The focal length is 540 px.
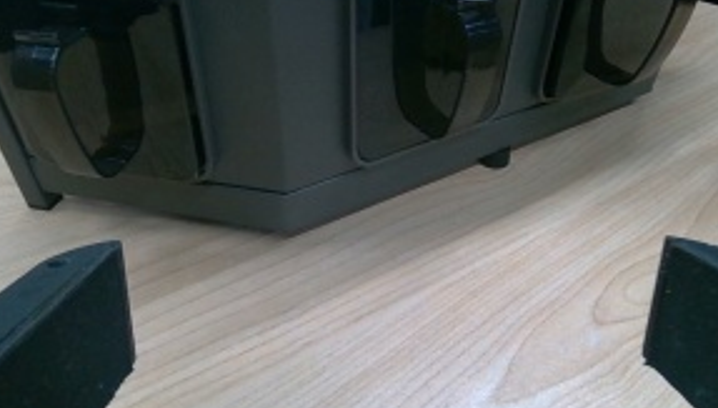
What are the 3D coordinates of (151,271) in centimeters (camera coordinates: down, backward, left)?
(2.9, -22.8, 8.9)

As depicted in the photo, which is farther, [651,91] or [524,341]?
[651,91]

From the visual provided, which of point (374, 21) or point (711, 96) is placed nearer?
point (374, 21)

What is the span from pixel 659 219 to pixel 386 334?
0.147 meters

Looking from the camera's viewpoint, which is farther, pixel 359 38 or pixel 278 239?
pixel 278 239

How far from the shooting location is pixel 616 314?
0.695 ft

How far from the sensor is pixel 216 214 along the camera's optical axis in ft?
0.785

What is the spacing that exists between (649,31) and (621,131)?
8.7 cm

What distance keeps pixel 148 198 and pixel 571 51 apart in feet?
0.676

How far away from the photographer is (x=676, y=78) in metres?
0.382

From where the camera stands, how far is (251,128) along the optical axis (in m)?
0.205

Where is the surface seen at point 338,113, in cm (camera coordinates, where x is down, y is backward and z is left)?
(-3.5, -21.4, 0.8)

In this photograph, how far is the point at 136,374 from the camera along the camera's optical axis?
0.186 metres

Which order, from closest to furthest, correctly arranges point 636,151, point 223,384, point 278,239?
point 223,384 < point 278,239 < point 636,151

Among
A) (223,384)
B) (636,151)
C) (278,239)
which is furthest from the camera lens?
(636,151)

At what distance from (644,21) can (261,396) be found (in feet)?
0.739

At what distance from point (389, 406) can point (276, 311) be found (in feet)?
0.193

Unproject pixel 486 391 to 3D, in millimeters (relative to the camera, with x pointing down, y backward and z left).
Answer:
(64, -183, -43)

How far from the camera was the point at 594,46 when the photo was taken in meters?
0.260

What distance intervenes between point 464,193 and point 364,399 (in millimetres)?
128

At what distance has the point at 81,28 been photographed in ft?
0.589

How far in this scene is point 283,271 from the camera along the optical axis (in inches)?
9.01

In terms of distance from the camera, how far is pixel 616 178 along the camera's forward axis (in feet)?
0.938
